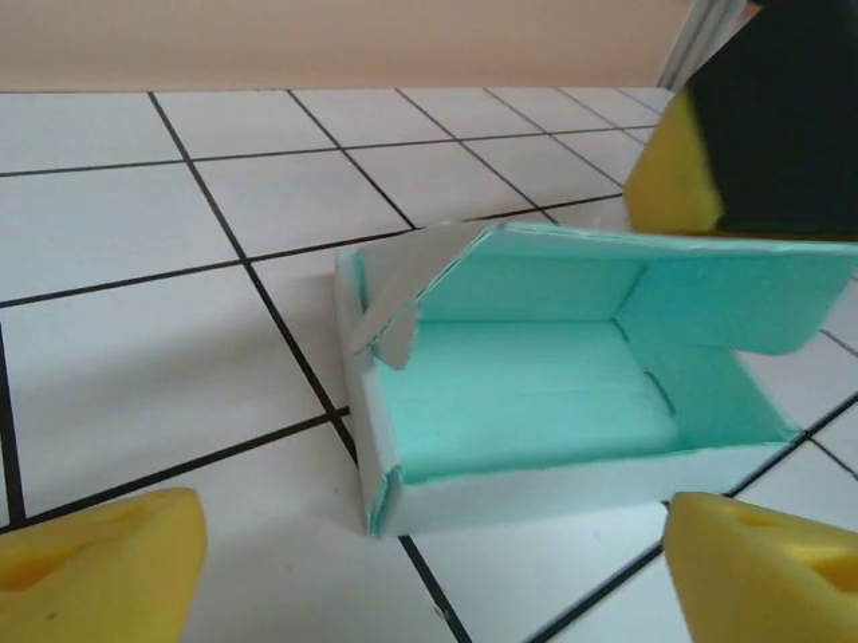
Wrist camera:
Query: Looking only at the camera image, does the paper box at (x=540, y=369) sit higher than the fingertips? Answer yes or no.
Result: Yes
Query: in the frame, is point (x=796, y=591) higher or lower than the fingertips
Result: Lower
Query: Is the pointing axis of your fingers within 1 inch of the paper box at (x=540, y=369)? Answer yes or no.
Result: No
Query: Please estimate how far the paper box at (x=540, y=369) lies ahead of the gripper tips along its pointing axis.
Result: 14.0 centimetres
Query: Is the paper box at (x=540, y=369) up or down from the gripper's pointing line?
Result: Down
